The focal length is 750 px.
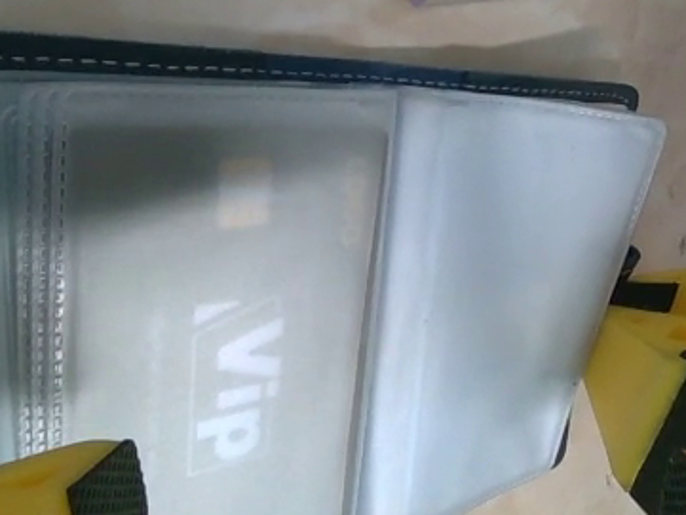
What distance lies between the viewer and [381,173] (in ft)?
0.434

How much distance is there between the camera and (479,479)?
6.81 inches

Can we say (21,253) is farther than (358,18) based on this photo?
No

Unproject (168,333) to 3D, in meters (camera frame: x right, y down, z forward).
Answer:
(-0.026, 0.011, 0.116)

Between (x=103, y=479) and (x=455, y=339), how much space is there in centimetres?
8.3

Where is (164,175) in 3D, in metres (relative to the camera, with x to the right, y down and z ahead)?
(-0.025, -0.012, 0.108)

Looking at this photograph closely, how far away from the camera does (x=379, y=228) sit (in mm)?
135

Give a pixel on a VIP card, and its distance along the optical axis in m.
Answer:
[240, 375], 0.125 m

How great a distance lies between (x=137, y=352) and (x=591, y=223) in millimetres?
102

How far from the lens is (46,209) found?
0.100 m

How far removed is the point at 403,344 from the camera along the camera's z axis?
146 millimetres

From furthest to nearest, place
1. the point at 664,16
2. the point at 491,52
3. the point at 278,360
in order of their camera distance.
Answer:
the point at 664,16 → the point at 491,52 → the point at 278,360

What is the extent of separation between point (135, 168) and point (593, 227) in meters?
0.104

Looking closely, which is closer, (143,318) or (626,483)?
(143,318)

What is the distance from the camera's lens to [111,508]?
0.294 ft

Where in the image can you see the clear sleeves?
[506, 299]

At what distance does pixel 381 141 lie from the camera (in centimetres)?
13.0

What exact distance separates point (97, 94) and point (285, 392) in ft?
0.195

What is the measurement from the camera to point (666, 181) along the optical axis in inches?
8.10
